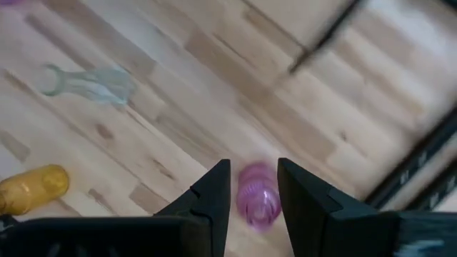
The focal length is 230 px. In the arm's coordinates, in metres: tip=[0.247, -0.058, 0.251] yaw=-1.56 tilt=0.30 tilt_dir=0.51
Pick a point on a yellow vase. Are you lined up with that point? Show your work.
Yellow vase: pixel (29, 189)
Going straight down, the gripper lands at: (264, 124)
Error right in the picture: about -0.349 m
Error up in the picture: about -0.095 m
Picture right, in the arm's axes = (cos(yaw), sin(yaw)) = (cos(-1.56), sin(-1.56)) = (0.011, -1.000)
Picture up, in the arm's axes = (-sin(yaw), cos(yaw)) = (1.000, 0.011)
Move = error right * picture right + error up * picture up = -0.349 * (0.011, -1.000) + (-0.095) * (1.000, 0.011) = (-0.099, 0.348) m
Goal = tip + move = (0.247, -0.058) + (-0.099, 0.348) = (0.148, 0.290) m
Length of the move = sqrt((-0.099)^2 + 0.348^2) = 0.362 m
Lined up (within 0.02 m)? 0.362 >= 0.02, so no
